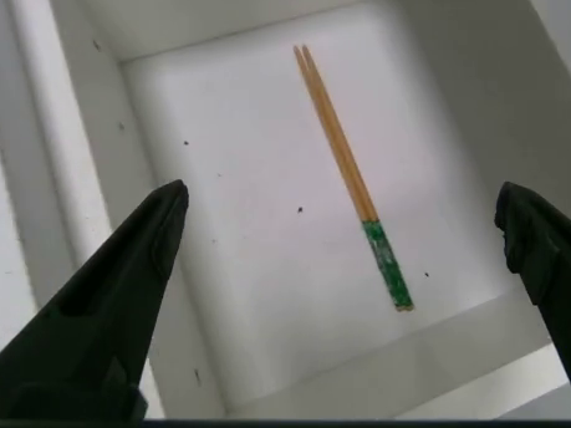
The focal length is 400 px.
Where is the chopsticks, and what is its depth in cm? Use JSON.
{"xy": [353, 178], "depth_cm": 33.6}
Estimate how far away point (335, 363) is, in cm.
30.3
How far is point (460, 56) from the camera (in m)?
0.372
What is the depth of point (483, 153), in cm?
35.4
